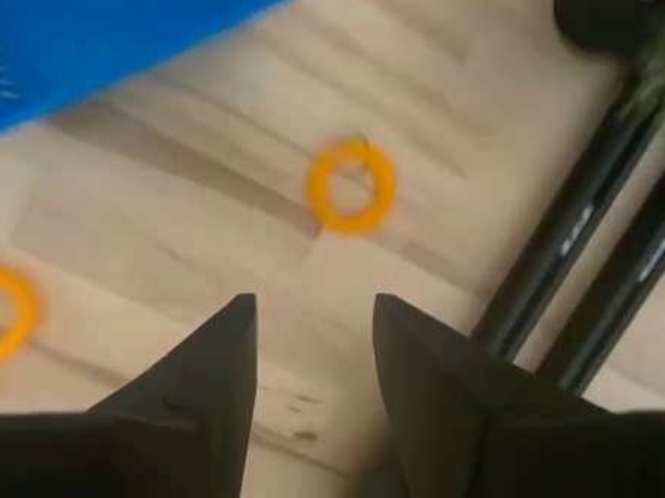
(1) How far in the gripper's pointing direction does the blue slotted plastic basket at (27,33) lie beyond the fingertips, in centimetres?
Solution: 16.2
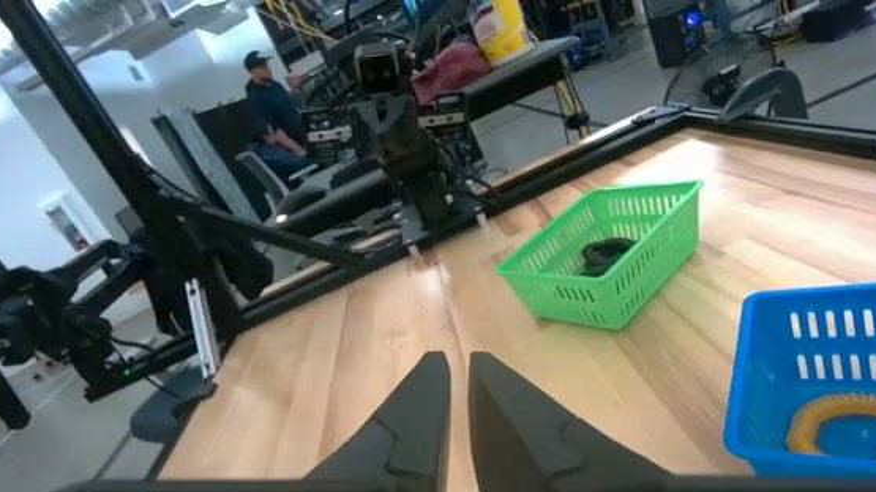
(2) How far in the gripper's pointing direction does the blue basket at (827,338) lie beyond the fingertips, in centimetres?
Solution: 13.7
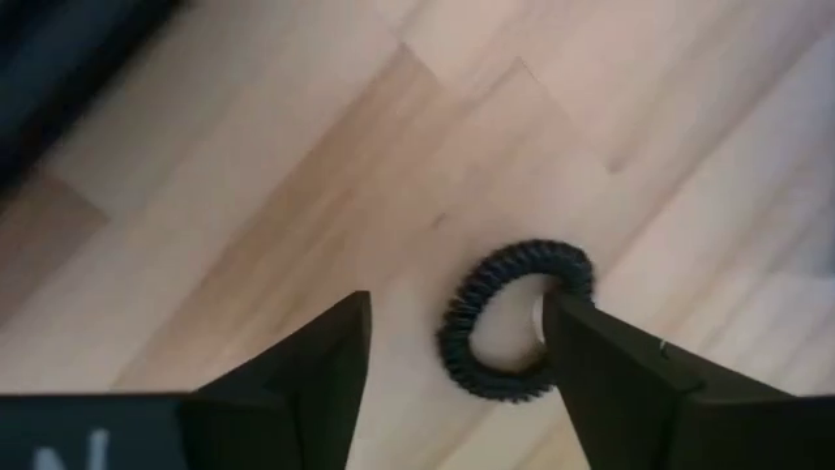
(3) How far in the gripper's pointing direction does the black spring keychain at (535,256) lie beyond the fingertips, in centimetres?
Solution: 0.7
